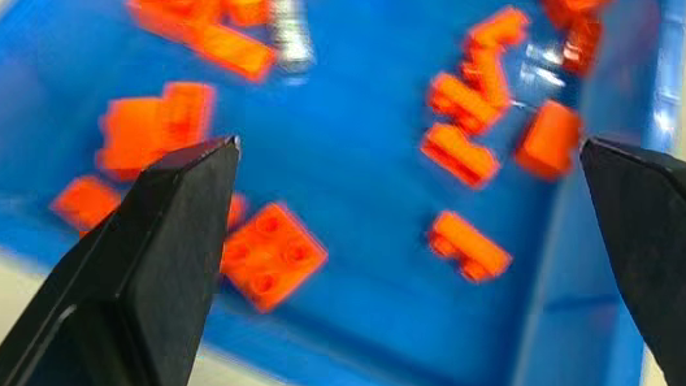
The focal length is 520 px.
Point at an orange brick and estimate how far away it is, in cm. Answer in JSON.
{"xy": [452, 238], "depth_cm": 19.9}
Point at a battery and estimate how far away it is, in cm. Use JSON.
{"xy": [287, 17], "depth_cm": 23.4}
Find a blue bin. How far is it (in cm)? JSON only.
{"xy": [386, 334], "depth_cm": 19.2}
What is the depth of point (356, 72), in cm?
23.9
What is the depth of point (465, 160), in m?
0.21
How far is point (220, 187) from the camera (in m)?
0.09
